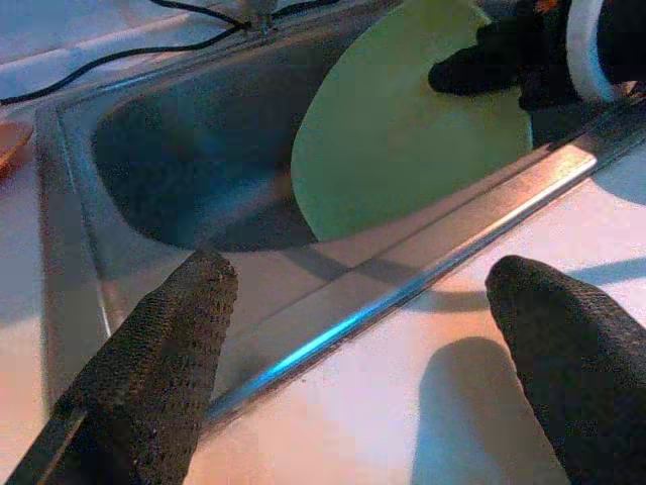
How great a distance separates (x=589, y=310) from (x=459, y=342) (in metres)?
0.053

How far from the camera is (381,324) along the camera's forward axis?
129 millimetres

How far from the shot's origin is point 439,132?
10.90 inches

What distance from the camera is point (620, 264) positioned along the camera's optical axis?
0.134 m

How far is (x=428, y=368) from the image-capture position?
11.5cm

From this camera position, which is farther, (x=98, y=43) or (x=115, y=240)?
(x=98, y=43)

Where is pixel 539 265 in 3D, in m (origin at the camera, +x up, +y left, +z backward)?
(-0.004, -0.046, -0.089)

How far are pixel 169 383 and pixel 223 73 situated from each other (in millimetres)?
428

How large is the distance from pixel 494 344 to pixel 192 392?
8.3cm

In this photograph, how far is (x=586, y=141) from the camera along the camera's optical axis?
181 millimetres

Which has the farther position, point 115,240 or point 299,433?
point 115,240

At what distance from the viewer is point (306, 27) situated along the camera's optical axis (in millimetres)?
478

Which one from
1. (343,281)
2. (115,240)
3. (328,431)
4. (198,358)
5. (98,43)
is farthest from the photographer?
(98,43)

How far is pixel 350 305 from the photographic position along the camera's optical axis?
130mm

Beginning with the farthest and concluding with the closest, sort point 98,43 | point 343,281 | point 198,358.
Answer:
point 98,43 → point 343,281 → point 198,358

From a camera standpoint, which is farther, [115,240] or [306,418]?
[115,240]

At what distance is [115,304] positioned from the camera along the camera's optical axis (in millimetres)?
160

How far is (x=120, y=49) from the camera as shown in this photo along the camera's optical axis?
0.455m

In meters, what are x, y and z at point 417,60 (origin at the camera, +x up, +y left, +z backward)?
(0.130, -0.064, -0.290)

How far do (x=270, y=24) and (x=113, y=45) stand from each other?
175mm

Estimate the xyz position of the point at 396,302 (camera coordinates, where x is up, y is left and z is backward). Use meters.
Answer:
(-0.018, -0.022, -0.132)

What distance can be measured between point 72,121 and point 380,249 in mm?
328

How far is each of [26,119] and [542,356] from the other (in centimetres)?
43.9
